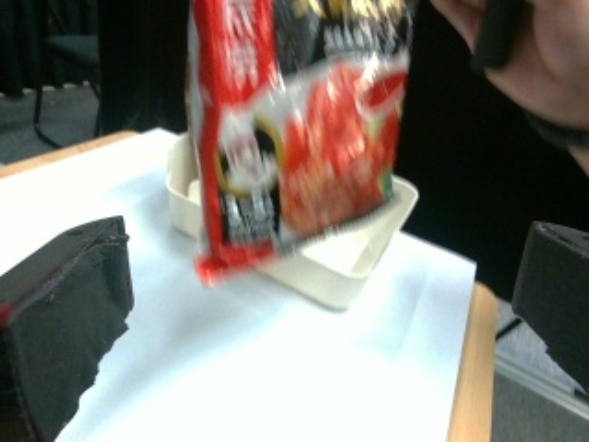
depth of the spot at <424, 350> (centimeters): 35.9
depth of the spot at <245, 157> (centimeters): 19.5
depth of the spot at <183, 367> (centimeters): 29.0
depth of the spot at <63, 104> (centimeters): 214.4
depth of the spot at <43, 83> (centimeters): 218.2
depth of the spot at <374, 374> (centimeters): 32.4
